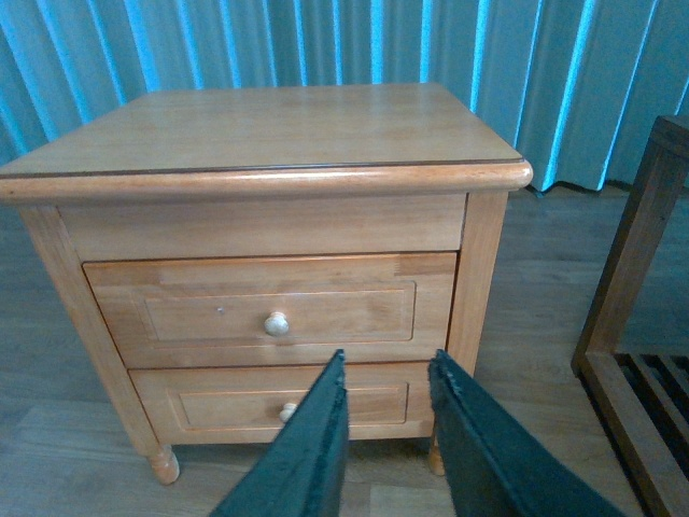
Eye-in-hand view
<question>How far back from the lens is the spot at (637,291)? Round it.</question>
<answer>Approximately 70 cm.</answer>
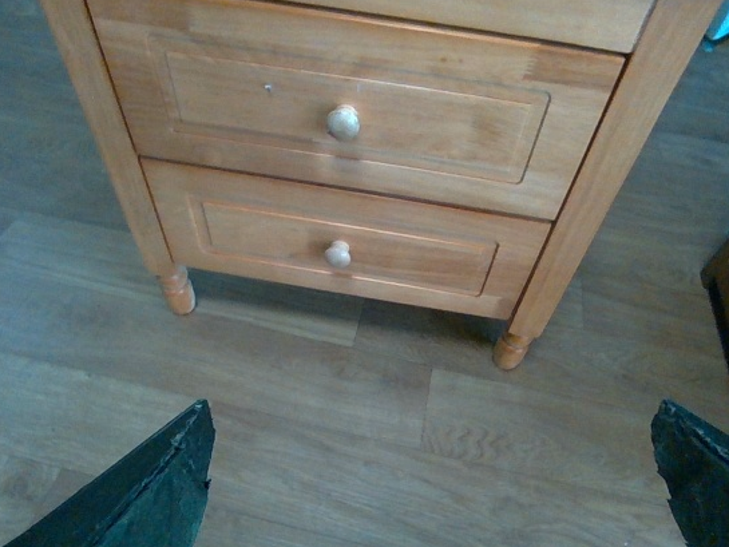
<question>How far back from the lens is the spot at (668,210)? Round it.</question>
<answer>Approximately 88 cm.</answer>
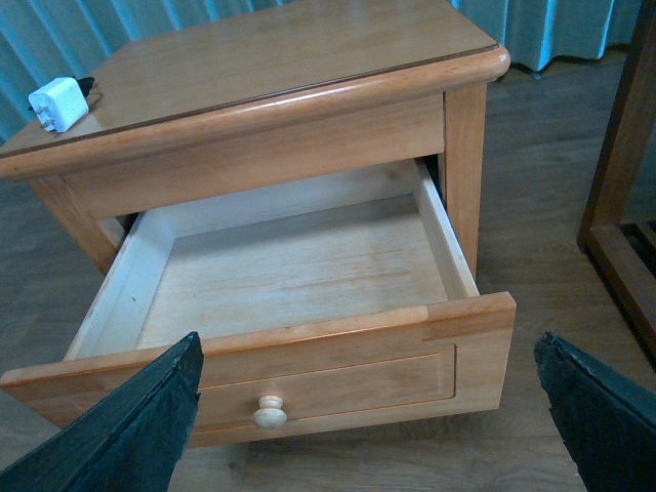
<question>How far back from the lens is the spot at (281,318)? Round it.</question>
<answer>Approximately 43 cm.</answer>
